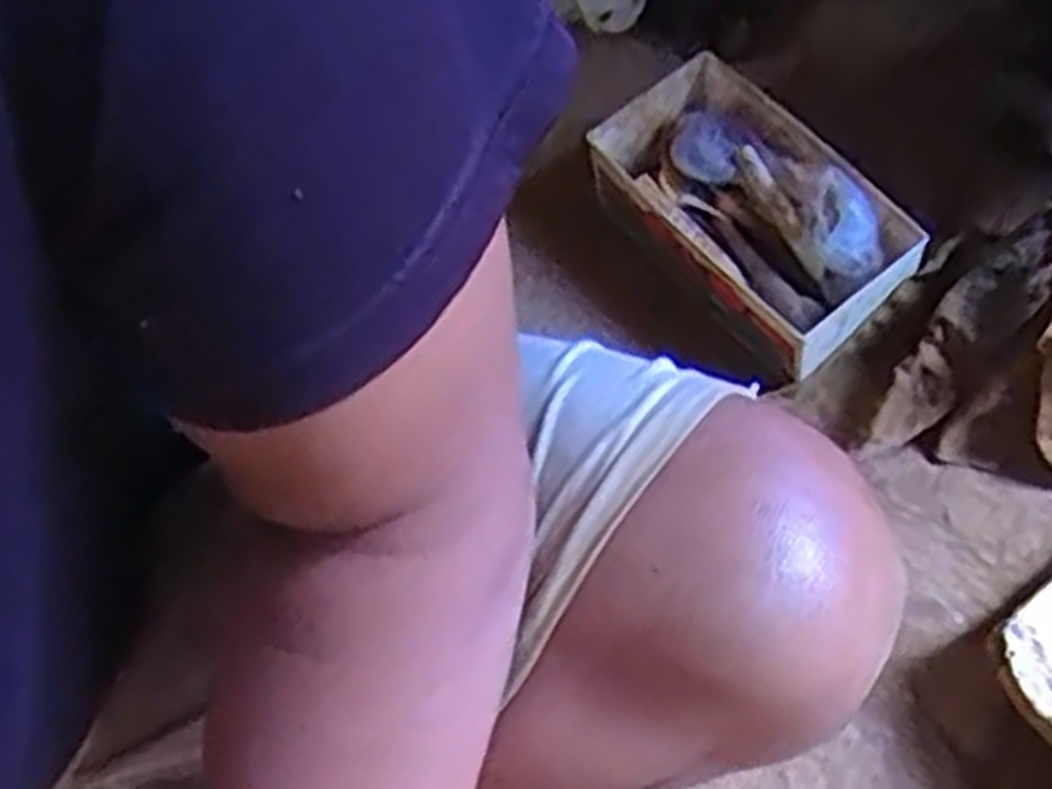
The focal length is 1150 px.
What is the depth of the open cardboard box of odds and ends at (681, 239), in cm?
85.5
